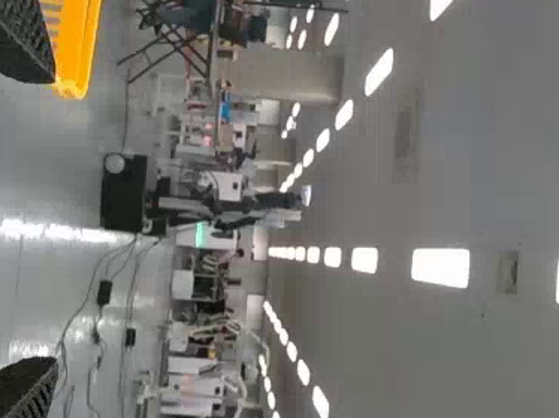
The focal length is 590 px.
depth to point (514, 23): 3.76 m.
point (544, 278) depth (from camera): 3.14 m.
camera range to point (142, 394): 7.02 m.
